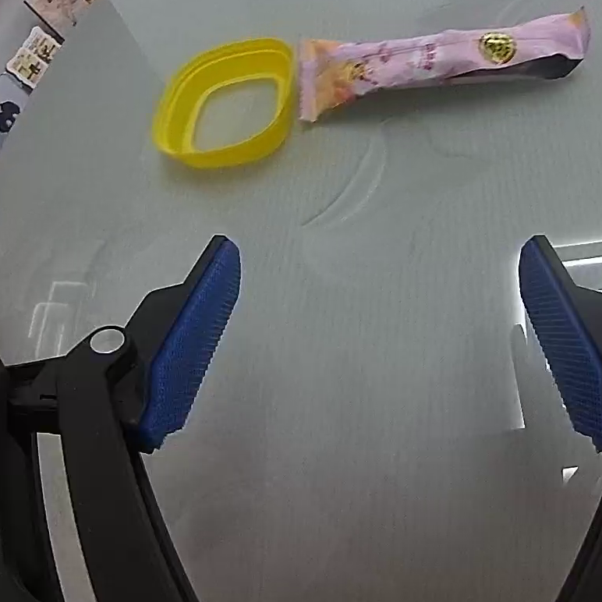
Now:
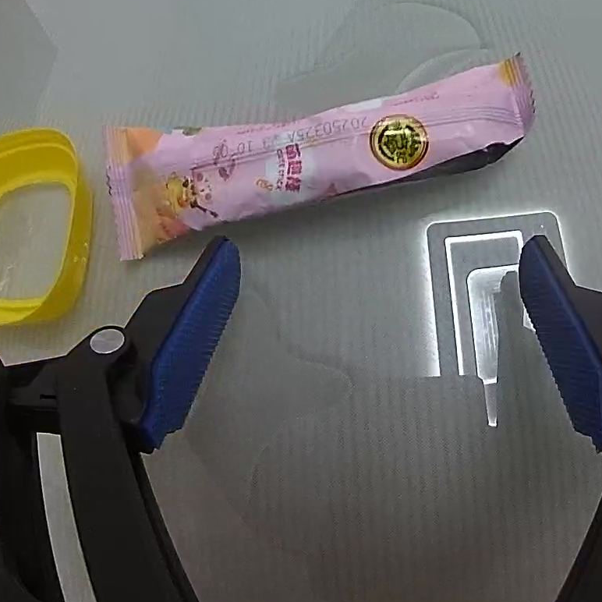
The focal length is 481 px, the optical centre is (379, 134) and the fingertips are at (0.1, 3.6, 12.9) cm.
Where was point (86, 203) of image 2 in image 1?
[292, 84]
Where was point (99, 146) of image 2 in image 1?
[296, 50]
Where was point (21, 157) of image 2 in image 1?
[235, 61]
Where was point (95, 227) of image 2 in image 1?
[293, 98]
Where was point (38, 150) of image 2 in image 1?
[252, 56]
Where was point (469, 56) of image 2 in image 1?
out of view
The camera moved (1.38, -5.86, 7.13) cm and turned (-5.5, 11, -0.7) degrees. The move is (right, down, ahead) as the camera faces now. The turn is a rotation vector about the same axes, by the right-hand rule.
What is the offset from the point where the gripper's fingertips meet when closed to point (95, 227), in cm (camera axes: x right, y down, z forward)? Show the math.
In image 1: (293, 98)
Lens distortion: too large to triangulate
Depth by eye ≈ 14.0 cm
Right of the camera ≈ -9.6 cm
Down from the camera ≈ 3.2 cm
From the fingertips = (right, down, depth) − fingertips = (-9.6, 3.2, 14.0) − (0.1, 3.6, 12.9) = (-9.7, -0.4, 1.1) cm
Would the fingertips close on that exact spot? no
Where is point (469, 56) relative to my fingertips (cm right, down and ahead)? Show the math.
In image 1: out of view, so can't triangulate
Depth by eye ≈ 17.2 cm
Right of the camera = (x − centre x) × depth ÷ focal length = (469 − 379) × 17.2 ÷ 481 = 3.2 cm
Down from the camera = (y − centre y) × depth ÷ focal length = (56 − 134) × 17.2 ÷ 481 = -2.8 cm
From the fingertips = (right, down, depth) − fingertips = (3.2, -2.8, 17.2) − (0.1, 3.6, 12.9) = (3.1, -6.4, 4.3) cm
Would the fingertips close on that exact spot? no
